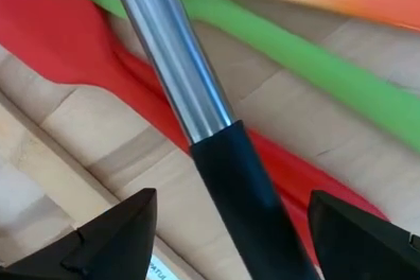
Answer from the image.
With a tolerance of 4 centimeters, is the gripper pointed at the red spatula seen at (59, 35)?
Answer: no
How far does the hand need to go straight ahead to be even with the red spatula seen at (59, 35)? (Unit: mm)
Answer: 39
